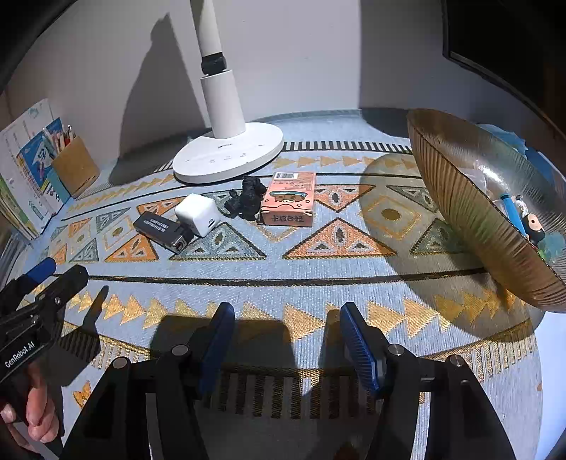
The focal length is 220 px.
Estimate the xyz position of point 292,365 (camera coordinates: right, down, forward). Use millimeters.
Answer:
(4, 65, 112)

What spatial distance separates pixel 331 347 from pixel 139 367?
10.1 centimetres

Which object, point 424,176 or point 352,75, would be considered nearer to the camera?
point 424,176

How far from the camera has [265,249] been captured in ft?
0.547

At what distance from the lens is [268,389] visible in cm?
10.4

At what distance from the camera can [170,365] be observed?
0.065 m

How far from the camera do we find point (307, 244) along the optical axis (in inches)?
6.51

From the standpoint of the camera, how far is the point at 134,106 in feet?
0.904

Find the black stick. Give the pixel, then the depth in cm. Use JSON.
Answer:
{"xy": [161, 230], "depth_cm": 17.6}

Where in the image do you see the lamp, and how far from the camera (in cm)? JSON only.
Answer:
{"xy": [228, 154], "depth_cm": 24.1}

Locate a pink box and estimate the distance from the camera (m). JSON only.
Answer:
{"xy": [290, 203], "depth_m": 0.166}

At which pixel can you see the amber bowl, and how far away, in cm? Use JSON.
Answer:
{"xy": [460, 226], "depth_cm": 10.5}

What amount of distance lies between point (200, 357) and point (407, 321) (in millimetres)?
120

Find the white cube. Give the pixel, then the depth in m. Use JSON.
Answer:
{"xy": [197, 214], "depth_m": 0.164}

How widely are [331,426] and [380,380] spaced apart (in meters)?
0.054

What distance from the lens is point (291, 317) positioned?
5.17 inches

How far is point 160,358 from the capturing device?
0.068m

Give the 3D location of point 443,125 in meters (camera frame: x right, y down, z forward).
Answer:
(0.190, -0.151, 0.177)

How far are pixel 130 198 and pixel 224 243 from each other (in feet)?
0.655

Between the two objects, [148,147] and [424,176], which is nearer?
[424,176]

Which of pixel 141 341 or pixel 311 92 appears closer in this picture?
pixel 141 341

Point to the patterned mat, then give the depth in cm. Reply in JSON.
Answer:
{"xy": [283, 255], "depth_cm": 16.2}

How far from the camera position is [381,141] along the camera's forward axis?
10.46 inches
